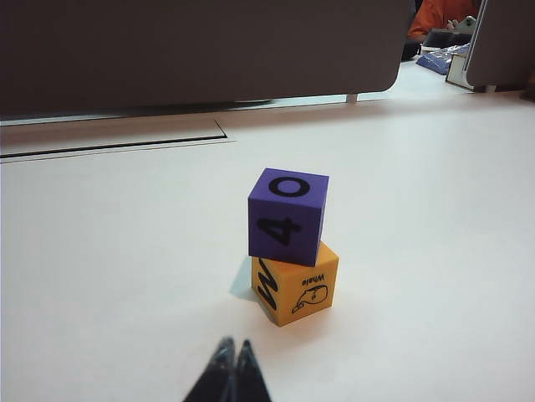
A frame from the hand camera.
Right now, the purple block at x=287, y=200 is 6.6 inches from the gripper tips.
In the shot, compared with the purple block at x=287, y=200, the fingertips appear lower.
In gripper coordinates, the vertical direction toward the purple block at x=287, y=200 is down.
